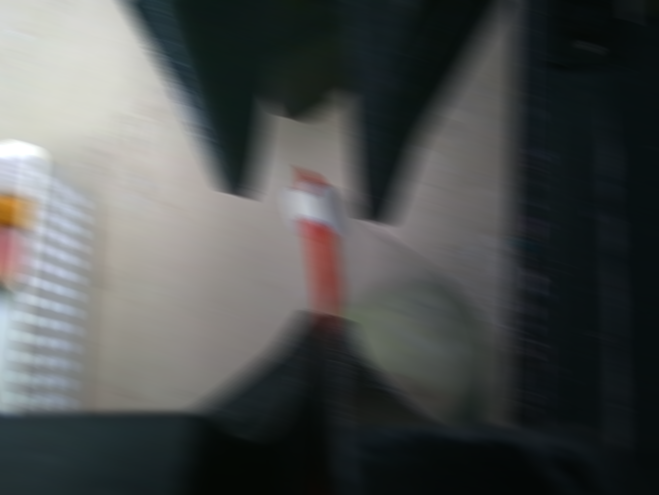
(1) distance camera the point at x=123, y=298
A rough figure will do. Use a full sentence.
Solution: Along the camera's viewing axis, the point at x=123, y=298 is 17in out.
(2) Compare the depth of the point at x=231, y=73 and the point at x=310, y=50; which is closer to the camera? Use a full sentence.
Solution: Weighing the point at x=231, y=73 against the point at x=310, y=50 for camera distance, the nearer is the point at x=231, y=73.
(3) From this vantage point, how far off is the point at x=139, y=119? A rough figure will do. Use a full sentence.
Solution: From where the picture was taken, the point at x=139, y=119 is about 19in away.
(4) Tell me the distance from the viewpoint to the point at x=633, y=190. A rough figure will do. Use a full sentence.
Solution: The distance between the camera and the point at x=633, y=190 comes out to 15in.
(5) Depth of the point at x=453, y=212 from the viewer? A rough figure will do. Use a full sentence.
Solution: The distance from the camera to the point at x=453, y=212 is 16in.
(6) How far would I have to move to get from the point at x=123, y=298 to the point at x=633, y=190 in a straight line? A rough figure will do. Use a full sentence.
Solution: The Euclidean distance from the point at x=123, y=298 to the point at x=633, y=190 measures 18in.
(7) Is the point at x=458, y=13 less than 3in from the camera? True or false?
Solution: False.
